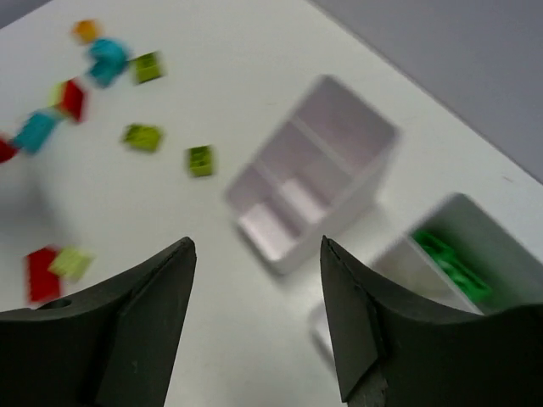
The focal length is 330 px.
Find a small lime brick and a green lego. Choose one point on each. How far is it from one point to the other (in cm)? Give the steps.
Small lime brick: pixel (72, 262), depth ≈ 39.6 cm
Green lego: pixel (200, 156), depth ≈ 43.0 cm
Offset across the image ≈ 19.8 cm
Depth offset = 43.0 − 39.6 = 3.4 cm
Distance = √(offset across the image² + depth offset²) = √(19.8² + 3.4²) = 20.1 cm
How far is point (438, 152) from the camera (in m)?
0.396
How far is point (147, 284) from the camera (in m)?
0.092
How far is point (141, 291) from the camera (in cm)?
8.7
